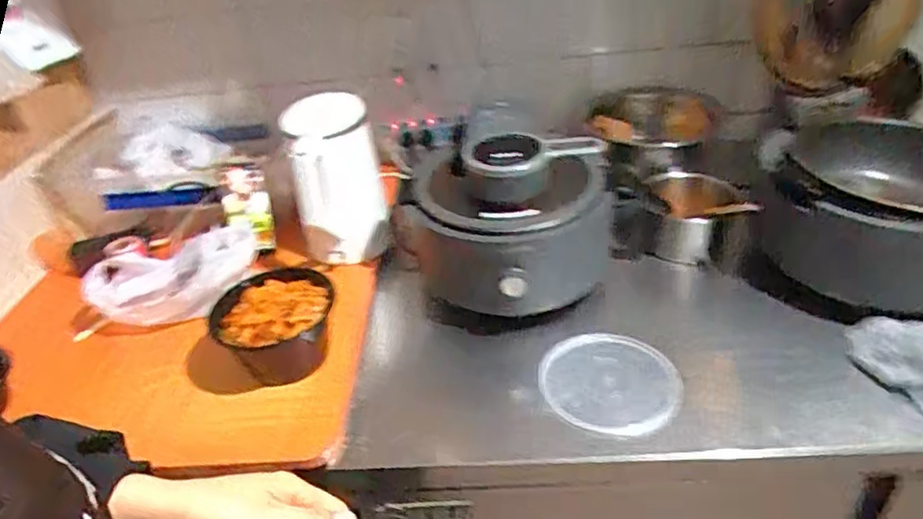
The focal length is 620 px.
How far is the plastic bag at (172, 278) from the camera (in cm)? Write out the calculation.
Edges: (83, 300), (255, 252)
Real span: about 27.5 cm
Span in pixels = sqrt((255 - 83)^2 + (300 - 252)^2) = 179 px
Distance from the camera = focal length * real span / span in pixels = 620 * 27.5 / 179 = 95.3 cm
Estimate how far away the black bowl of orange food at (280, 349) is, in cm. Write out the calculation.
Edges: (207, 326), (327, 326)
Real span: about 16.5 cm
Span in pixels = 327 - 207 = 120 px
Distance from the camera = focal length * real span / span in pixels = 620 * 16.5 / 120 = 85.2 cm
